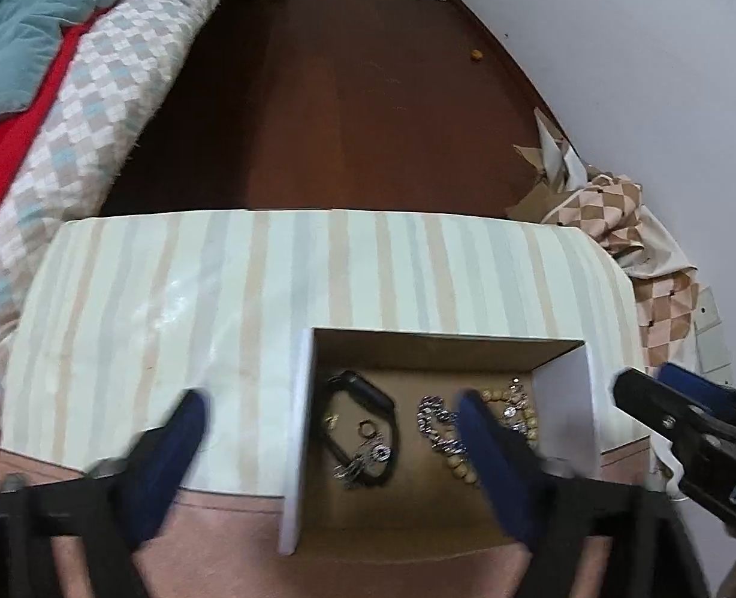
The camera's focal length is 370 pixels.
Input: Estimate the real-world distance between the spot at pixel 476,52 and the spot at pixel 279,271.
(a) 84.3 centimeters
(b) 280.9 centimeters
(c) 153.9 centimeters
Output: c
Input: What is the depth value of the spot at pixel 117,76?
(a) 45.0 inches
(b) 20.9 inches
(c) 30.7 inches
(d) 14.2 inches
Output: d
